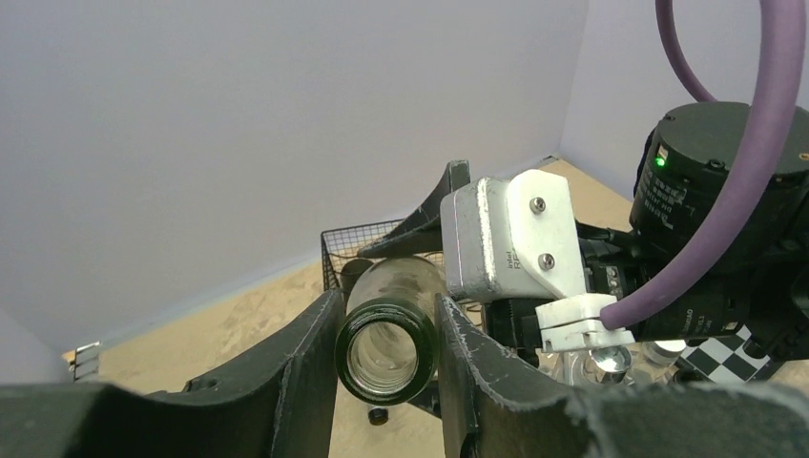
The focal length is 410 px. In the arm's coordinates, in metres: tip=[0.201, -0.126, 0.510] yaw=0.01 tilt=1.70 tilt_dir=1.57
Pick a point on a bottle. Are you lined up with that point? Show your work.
Bottle: at (385, 348)
Where the gripper would land if lowered vertically: (388, 299)
Error right in the picture ≈ 0.001 m
Error up in the picture ≈ -0.025 m
Picture right, in the arm's axes = (cos(yaw), sin(yaw)) = (cos(0.01), sin(0.01)) = (1.000, 0.010)
Picture up, in the arm's axes = (-sin(yaw), cos(yaw)) = (-0.010, 1.000)
Move = error right * picture right + error up * picture up = 0.001 * (1.000, 0.010) + (-0.025) * (-0.010, 1.000) = (0.001, -0.025) m
New position = tip + move = (0.201, -0.126) + (0.001, -0.025) = (0.202, -0.151) m
Distance to move = sqrt(0.001^2 + (-0.025)^2) = 0.025 m
Lined up (within 0.02 m)? 0.025 >= 0.02, so no
